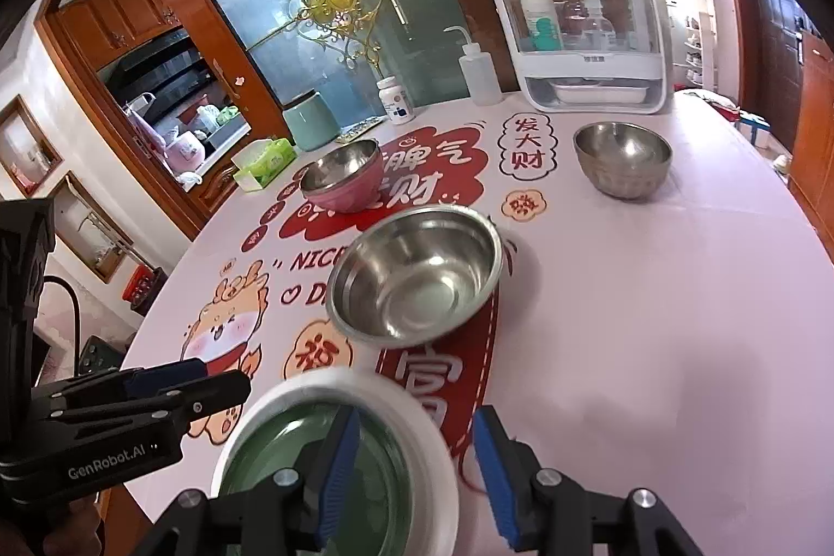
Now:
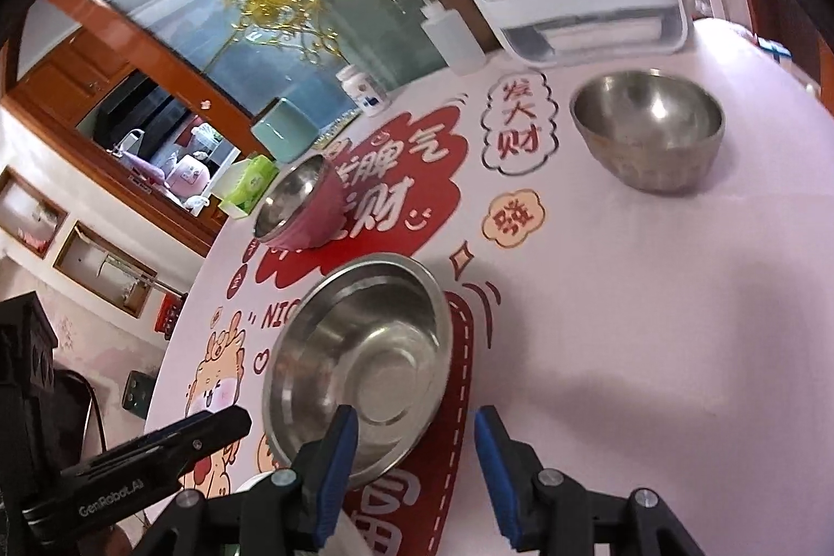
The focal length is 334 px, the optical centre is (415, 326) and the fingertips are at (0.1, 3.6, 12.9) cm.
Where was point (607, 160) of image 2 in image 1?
[593, 173]
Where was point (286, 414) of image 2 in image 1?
[345, 299]
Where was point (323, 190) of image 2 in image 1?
[373, 166]
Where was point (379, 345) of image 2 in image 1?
[422, 273]
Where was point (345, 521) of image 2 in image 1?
[399, 393]
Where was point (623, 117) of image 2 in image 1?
[606, 150]
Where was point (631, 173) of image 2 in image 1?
[607, 182]
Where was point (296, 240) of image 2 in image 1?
[344, 199]
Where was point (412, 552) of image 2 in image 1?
[457, 420]
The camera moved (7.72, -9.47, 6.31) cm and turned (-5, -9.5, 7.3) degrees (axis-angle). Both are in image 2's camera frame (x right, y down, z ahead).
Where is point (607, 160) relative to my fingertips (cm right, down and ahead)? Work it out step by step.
Match in image 1: (593, 173)
Lens distortion: too large to triangulate
Estimated depth ≈ 16.7 cm
Right of the camera ≈ 12.2 cm
Down from the camera ≈ -10.5 cm
From the fingertips = (right, down, depth) - fingertips = (12.2, -10.5, 16.7) - (0.1, 3.6, 12.9) = (12.1, -14.1, 3.8) cm
Is that point where the fingertips would close? no
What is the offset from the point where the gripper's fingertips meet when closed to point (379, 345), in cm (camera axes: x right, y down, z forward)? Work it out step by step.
Match in image 1: (422, 273)
Lens distortion: small
With the camera's turn undone = (422, 273) rotated by (5, 9.5, -7.3) degrees = (470, 237)
Disparity in y = 237 - 345 = -108 px
Pixels from centre = 237 - 326 = -89 px
Depth = (focal length · move down - pixels from centre · move ahead) / disparity = (334 · (-9.47) - (-89) · 6.31) / (-108) = (-3162.98 - (-561.59)) / (-108) = -2601.39 / (-108) = 24.1 cm
Right of the camera = (x - centre x) · depth / focal length = (379 - 415) · 24.1 / 334 = -2.6 cm
Down from the camera = (y - centre y) · depth / focal length = (345 - 326) · 24.1 / 334 = 1.4 cm
From the fingertips = (right, down, depth) - fingertips = (-2.6, 1.4, 24.1) - (0.1, 3.6, 12.9) = (-2.7, -2.2, 11.2) cm
Is that point where the fingertips would close? no
